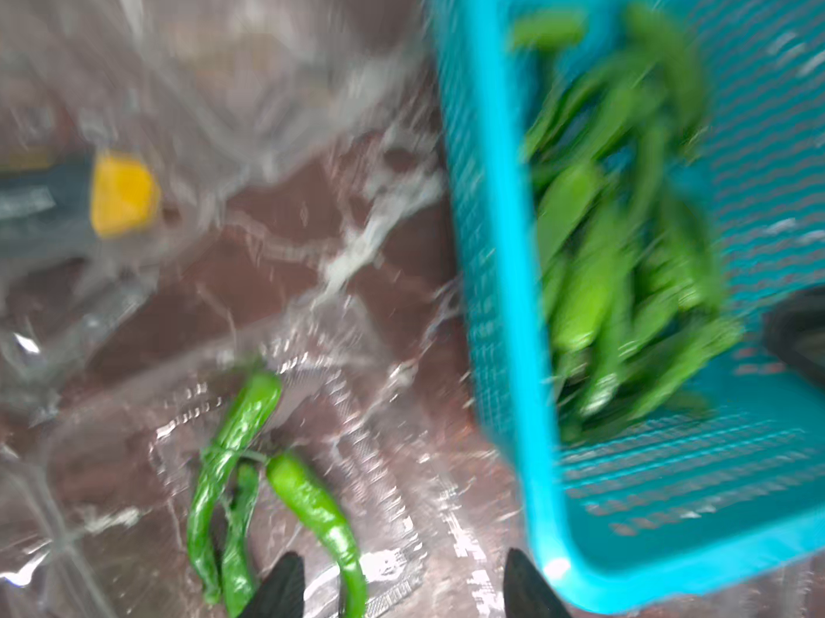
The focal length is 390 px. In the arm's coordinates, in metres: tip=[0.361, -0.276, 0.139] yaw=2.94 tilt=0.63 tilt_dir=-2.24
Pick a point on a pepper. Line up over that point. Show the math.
Pepper: pixel (294, 483)
Going straight down, the gripper lands at: (330, 466)
Error right in the picture ≈ -0.019 m
Error up in the picture ≈ -0.004 m
Picture right, in the arm's axes = (cos(yaw), sin(yaw)) = (cos(2.94), sin(2.94)) = (-0.980, 0.200)
Picture up, in the arm's axes = (-sin(yaw), cos(yaw)) = (-0.200, -0.980)
Move = error right × picture right + error up × picture up = -0.019 × (-0.980, 0.200) + (-0.004) × (-0.200, -0.980) = (0.019, 0.000) m
Goal = tip + move = (0.361, -0.276) + (0.019, 0.000) = (0.380, -0.276) m
Distance to move = √(0.019² + 0.000²) = 0.019 m
Lined up before moving (within 0.02 m)? 0.019 < 0.02, so yes
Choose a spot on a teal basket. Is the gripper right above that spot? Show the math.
Teal basket: pixel (677, 510)
Going straight down, the gripper lands at: (330, 466)
Error right in the picture ≈ 0.133 m
Error up in the picture ≈ -0.010 m
Picture right, in the arm's axes = (cos(yaw), sin(yaw)) = (cos(2.94), sin(2.94)) = (-0.980, 0.200)
Picture up, in the arm's axes = (-sin(yaw), cos(yaw)) = (-0.200, -0.980)
Move = error right × picture right + error up × picture up = 0.133 × (-0.980, 0.200) + (-0.010) × (-0.200, -0.980) = (-0.128, 0.036) m
Goal = tip + move = (0.361, -0.276) + (-0.128, 0.036) = (0.233, -0.240) m
Distance to move = √((-0.128)² + 0.036²) = 0.133 m
Lined up (within 0.02 m)? 0.133 ≥ 0.02, so no
